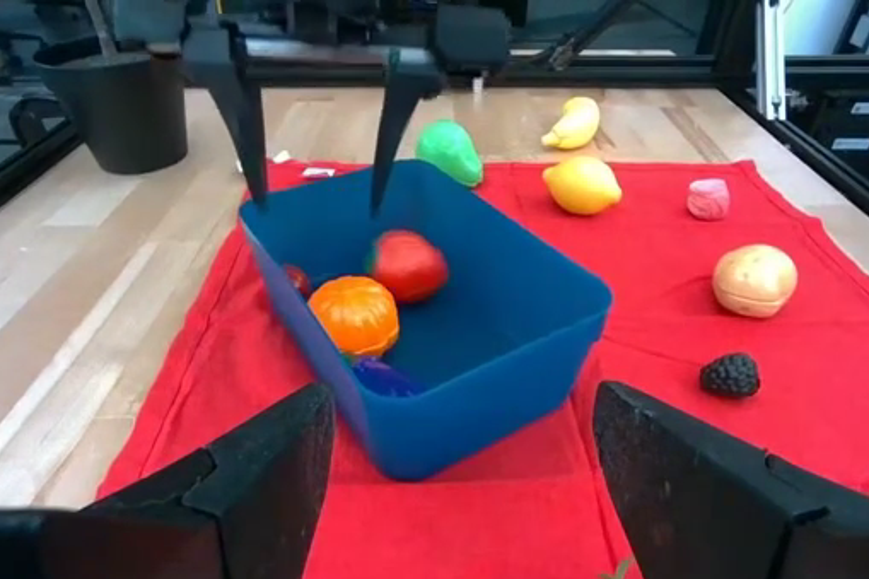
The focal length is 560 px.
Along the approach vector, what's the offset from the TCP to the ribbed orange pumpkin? around 173 mm
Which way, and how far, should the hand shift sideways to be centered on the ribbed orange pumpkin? left 43 mm
